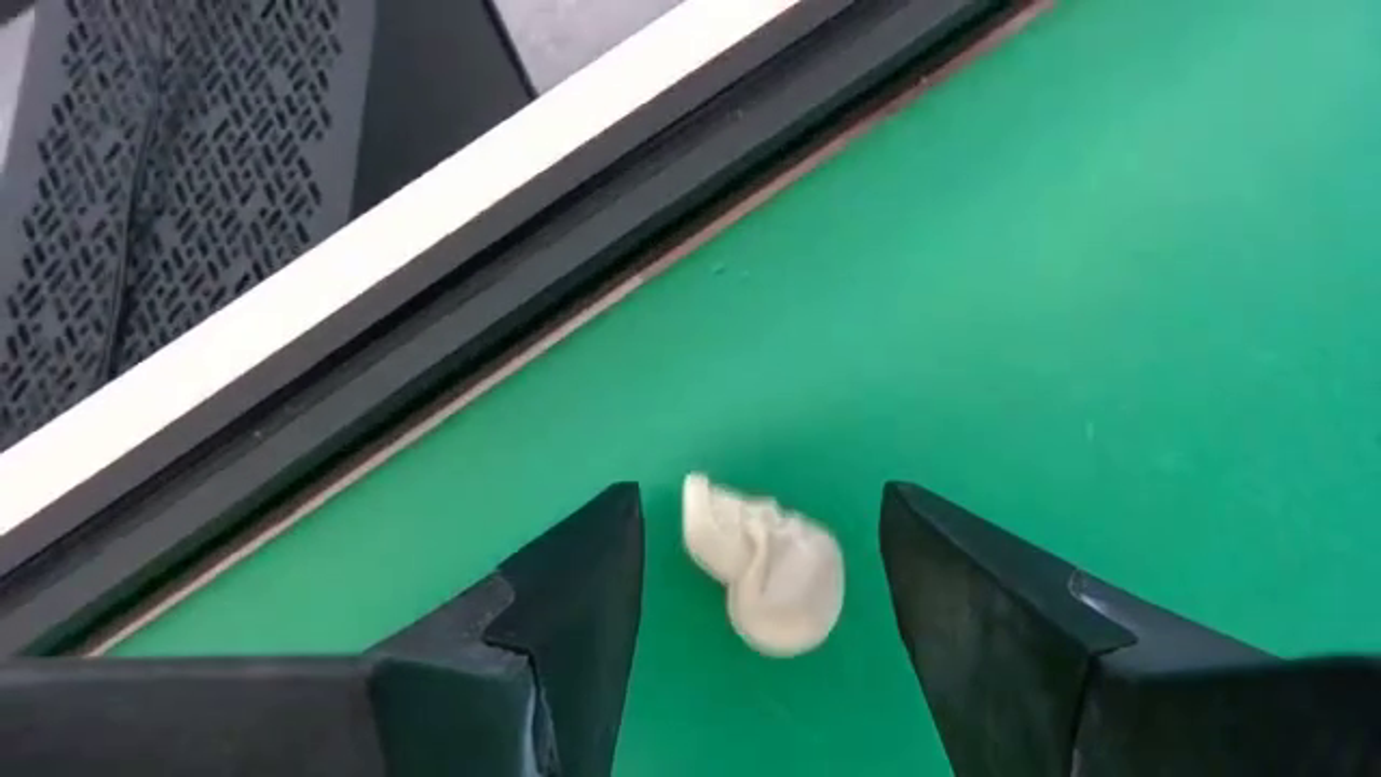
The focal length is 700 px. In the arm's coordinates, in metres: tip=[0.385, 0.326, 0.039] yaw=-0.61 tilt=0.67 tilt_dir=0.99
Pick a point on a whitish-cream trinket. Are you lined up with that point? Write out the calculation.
Whitish-cream trinket: pixel (760, 566)
Going straight down, the gripper lands at: (758, 525)
Error right in the image ≈ 0.000 m
Error up in the image ≈ -0.007 m
Image right, in the arm's axes = (cos(yaw), sin(yaw)) = (cos(-0.61), sin(-0.61)) = (0.820, -0.573)
Image up, in the arm's axes = (-sin(yaw), cos(yaw)) = (0.573, 0.820)
Move = error right · image right + error up · image up = 0.000 · (0.820, -0.573) + (-0.007) · (0.573, 0.820) = (-0.004, -0.006) m
Target = tip + move = (0.385, 0.326) + (-0.004, -0.006) = (0.381, 0.320) m
Distance to move = √((-0.004)² + (-0.006)²) = 0.007 m
Lined up (within 0.02 m)? 0.007 < 0.02, so yes
